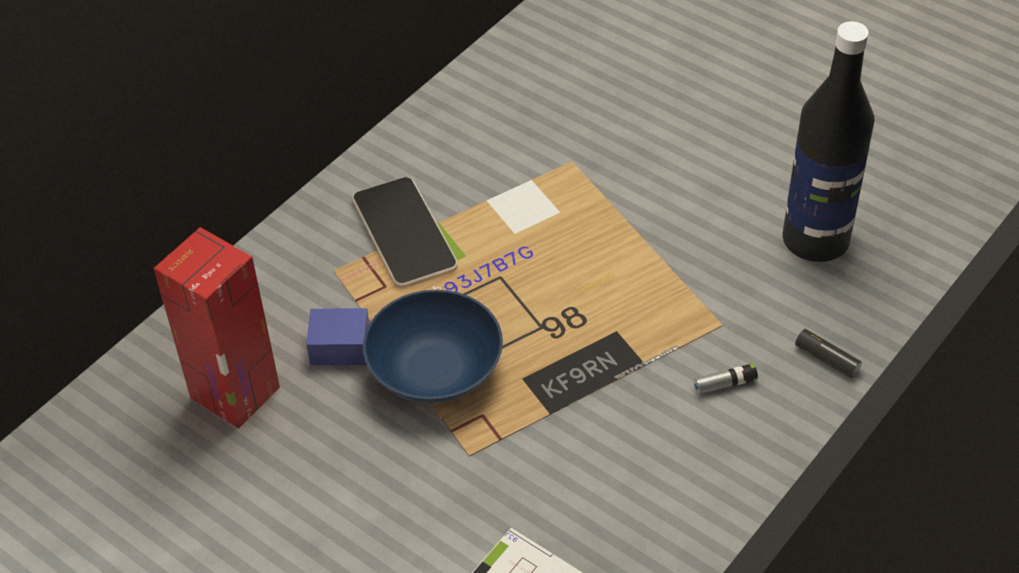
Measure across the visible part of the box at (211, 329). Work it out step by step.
Real size ≈ 9.5 cm
Endpoints: (173, 340), (264, 315)
Size in the image = √((264 − 173)² + (340 − 315)²) = 94 px
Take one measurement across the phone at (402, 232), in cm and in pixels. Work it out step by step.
Real size ≈ 7.6 cm
Endpoints: (375, 247), (433, 217)
Size in the image = √((433 − 375)² + (247 − 217)²) = 65 px
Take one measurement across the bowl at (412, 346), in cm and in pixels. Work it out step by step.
Real size ≈ 14.4 cm
Endpoints: (363, 346), (501, 346)
Size in the image = 501 − 363 = 138 px
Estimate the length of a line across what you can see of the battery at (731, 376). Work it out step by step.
Real size ≈ 6.9 cm
Endpoints: (694, 387), (757, 370)
Size in the image = √((757 − 694)² + (387 − 370)²) = 65 px
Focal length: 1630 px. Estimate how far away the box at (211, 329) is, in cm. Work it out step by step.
Distance = focal length × real size ÷ size in the image = 1630 × 9.5 ÷ 94 = 164.7 cm
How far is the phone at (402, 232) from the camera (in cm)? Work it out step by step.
Distance = focal length × real size ÷ size in the image = 1630 × 7.6 ÷ 65 = 190.6 cm
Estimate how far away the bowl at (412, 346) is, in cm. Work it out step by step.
Distance = focal length × real size ÷ size in the image = 1630 × 14.4 ÷ 138 = 170.1 cm
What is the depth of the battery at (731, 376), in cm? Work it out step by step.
Distance = focal length × real size ÷ size in the image = 1630 × 6.9 ÷ 65 = 173.0 cm
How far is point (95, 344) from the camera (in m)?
2.107
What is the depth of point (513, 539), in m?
1.561
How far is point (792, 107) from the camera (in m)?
1.982
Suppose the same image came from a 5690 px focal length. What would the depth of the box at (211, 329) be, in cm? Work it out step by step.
Distance = focal length × real size ÷ size in the image = 5690 × 9.5 ÷ 94 = 575.1 cm
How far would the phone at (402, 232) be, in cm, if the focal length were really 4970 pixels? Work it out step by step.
Distance = focal length × real size ÷ size in the image = 4970 × 7.6 ÷ 65 = 581.1 cm
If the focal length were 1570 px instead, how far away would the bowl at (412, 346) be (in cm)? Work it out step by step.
Distance = focal length × real size ÷ size in the image = 1570 × 14.4 ÷ 138 = 163.8 cm
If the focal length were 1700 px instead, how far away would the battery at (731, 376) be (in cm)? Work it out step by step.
Distance = focal length × real size ÷ size in the image = 1700 × 6.9 ÷ 65 = 180.5 cm
